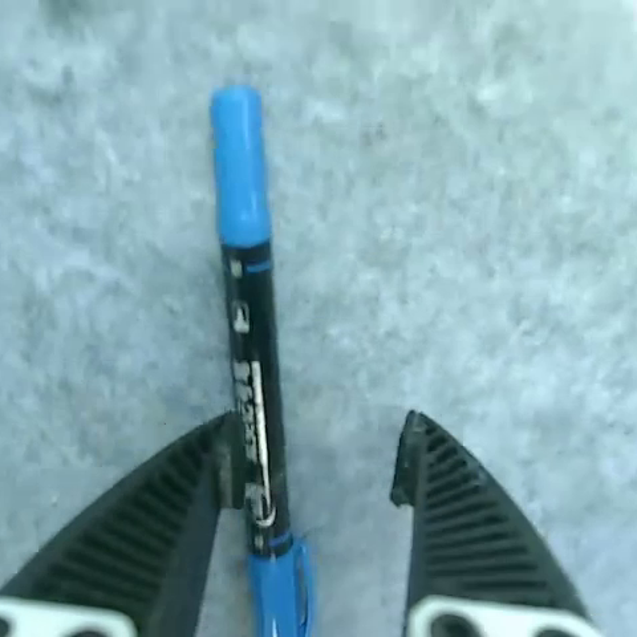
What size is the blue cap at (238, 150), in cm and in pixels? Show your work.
Real size: about 2.9 cm
Edge pixels: (235, 86), (245, 248)
Size in the image = sqrt((245 - 235)^2 + (248 - 86)^2) = 162 px
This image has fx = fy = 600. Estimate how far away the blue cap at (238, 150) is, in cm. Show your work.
Distance from the camera = focal length * real size / size in the image = 600 * 2.9 / 162 = 10.7 cm
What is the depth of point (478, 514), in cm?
9.5
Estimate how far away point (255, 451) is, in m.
0.130
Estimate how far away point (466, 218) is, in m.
0.118
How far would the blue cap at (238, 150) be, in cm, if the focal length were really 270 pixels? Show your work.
Distance from the camera = focal length * real size / size in the image = 270 * 2.9 / 162 = 4.8 cm
